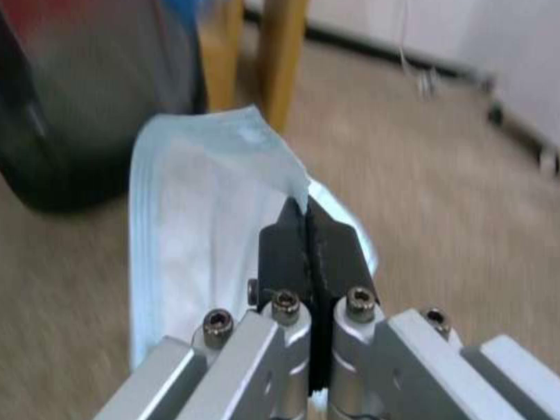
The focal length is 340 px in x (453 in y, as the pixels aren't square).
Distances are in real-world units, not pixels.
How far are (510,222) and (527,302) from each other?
0.666 ft

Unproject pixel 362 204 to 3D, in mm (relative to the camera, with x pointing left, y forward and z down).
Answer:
(-137, 563, -7)

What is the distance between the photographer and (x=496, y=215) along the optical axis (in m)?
0.678

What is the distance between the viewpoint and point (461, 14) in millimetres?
1262

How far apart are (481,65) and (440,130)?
0.605m

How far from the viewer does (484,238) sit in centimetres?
60.3

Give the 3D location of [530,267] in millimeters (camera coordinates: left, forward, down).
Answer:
(-426, 578, 74)

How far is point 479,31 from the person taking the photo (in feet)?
4.218

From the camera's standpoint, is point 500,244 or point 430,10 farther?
point 430,10

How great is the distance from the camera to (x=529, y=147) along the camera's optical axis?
40.59 inches

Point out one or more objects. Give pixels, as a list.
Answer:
- sheet (194,212)

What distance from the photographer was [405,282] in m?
0.461

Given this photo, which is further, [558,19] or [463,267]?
[558,19]

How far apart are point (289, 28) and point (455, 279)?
41.2cm

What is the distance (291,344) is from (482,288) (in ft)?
1.689

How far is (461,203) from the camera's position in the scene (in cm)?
66.8

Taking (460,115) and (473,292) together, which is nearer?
(473,292)

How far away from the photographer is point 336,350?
3.70 inches
